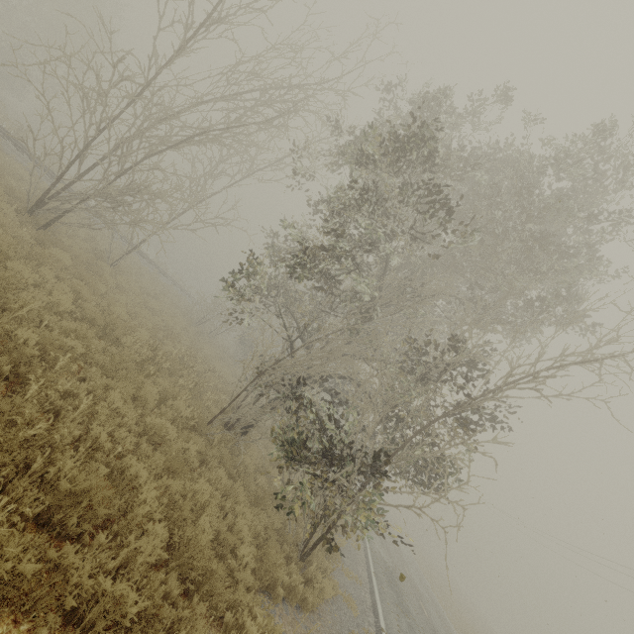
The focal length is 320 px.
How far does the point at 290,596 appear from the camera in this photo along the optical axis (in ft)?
22.0

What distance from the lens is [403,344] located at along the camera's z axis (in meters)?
8.82

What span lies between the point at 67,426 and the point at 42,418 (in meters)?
0.83

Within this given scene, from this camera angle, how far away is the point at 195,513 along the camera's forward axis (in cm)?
619

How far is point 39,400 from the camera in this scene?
5012 mm

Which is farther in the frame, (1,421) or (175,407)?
(175,407)

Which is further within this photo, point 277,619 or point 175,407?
point 175,407

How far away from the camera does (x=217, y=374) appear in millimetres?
16547

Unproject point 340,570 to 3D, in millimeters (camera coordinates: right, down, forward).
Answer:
(792, 8614, 10789)

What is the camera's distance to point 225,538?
6.06m

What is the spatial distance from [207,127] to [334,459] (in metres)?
13.1

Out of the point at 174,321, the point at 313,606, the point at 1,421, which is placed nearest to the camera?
the point at 1,421

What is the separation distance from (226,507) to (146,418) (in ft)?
8.87

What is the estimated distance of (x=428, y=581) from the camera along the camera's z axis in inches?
1081

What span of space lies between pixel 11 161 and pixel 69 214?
10.1ft

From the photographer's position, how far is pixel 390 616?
1078 centimetres

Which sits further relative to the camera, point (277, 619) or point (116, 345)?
point (116, 345)

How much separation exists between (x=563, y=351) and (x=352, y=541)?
534 inches

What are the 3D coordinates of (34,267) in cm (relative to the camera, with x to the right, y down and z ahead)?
(-763, -132, 855)

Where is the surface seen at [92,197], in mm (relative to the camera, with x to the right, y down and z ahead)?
(-7692, -4092, 10867)

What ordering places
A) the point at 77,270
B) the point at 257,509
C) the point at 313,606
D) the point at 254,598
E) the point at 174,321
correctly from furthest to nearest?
the point at 174,321
the point at 77,270
the point at 257,509
the point at 313,606
the point at 254,598

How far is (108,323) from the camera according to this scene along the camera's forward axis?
9.53 m
